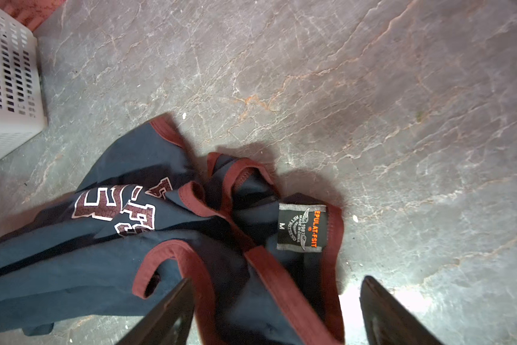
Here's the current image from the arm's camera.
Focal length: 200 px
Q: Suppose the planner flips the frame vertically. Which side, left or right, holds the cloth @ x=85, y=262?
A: left
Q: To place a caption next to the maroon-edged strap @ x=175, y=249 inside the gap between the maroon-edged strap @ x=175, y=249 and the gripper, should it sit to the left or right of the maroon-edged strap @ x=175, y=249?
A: right
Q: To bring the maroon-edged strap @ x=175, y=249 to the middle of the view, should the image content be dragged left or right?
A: right
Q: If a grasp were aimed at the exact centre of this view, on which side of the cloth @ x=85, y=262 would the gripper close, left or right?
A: right
